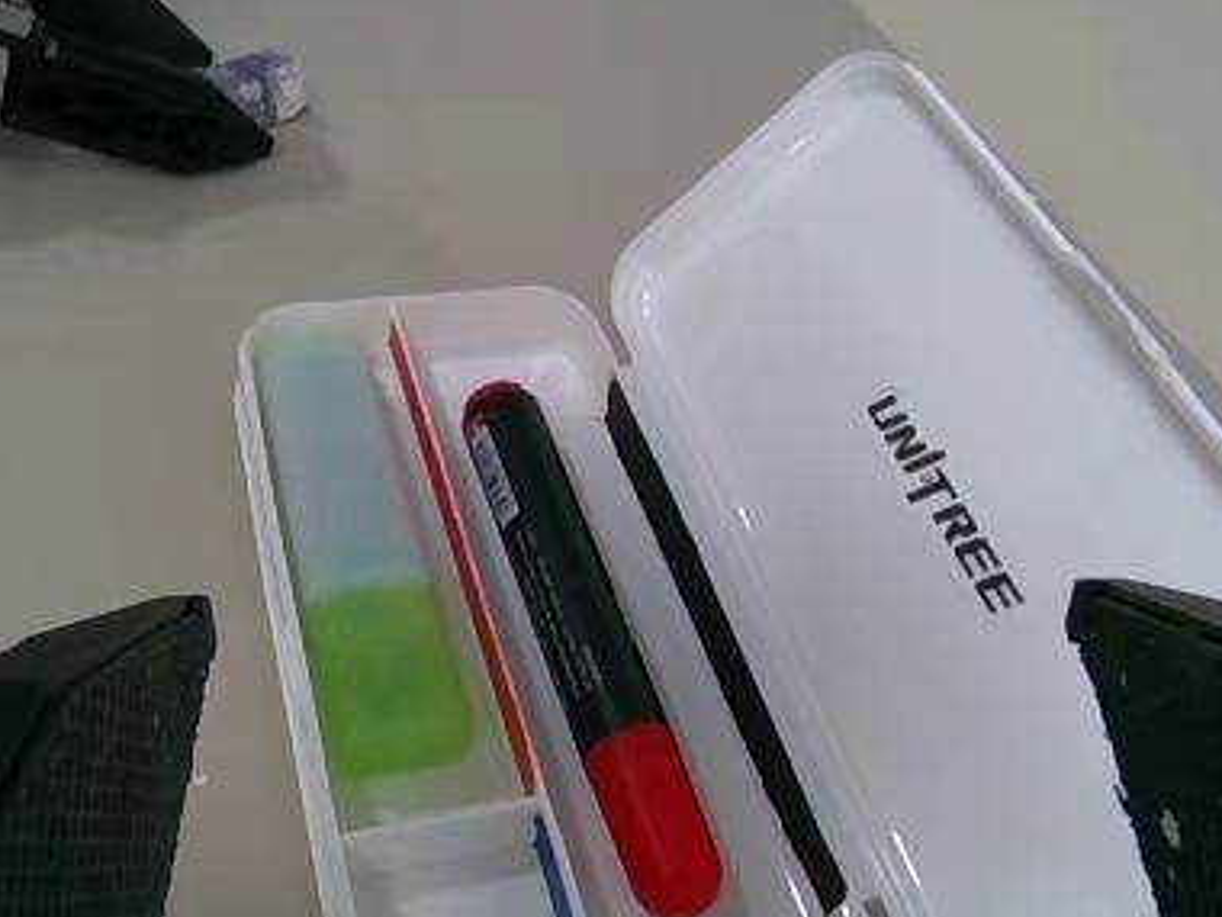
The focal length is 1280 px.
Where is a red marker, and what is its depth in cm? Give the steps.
Pixel: (583, 641)
Edge pixels: (552, 668), (633, 636)
Span in pixels = √((633 - 552)² + (668 - 636)²) = 87 px
Actual span ≈ 1.7 cm
Depth = focal length · actual span / span in pixels = 1280 · 1.7 / 87 = 25.0 cm
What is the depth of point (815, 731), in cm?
24.4
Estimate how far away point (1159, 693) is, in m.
0.09
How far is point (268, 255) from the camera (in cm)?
32.9
